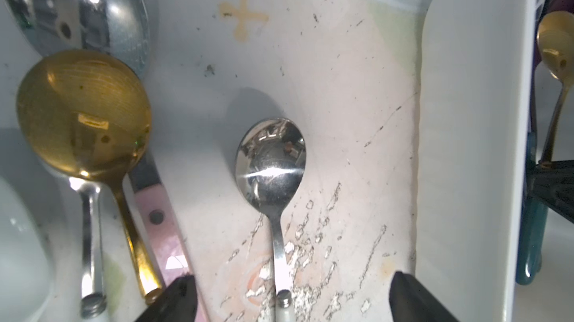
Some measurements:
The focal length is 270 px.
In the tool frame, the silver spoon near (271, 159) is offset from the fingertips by 1.1 centimetres left, 2.0 centimetres up and 3.6 centimetres forward.
